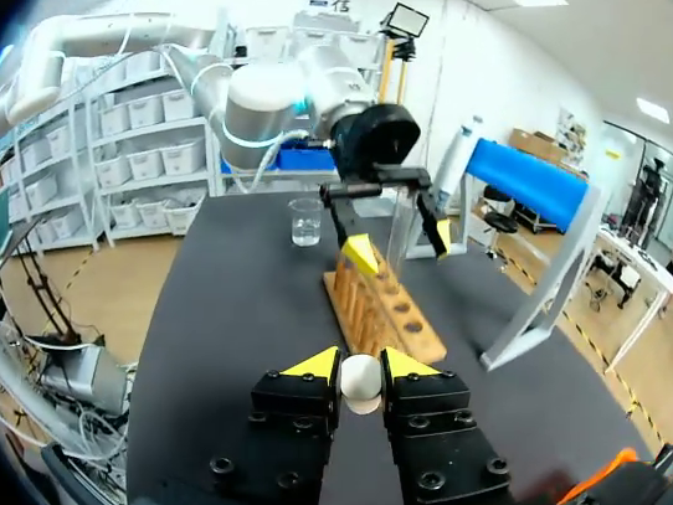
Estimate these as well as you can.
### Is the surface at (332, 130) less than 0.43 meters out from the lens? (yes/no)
Yes

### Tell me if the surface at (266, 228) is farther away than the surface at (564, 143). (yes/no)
No

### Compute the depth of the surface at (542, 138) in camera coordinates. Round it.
Around 2.6 meters

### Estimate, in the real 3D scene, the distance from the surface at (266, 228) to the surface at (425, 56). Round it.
Around 2.5 meters

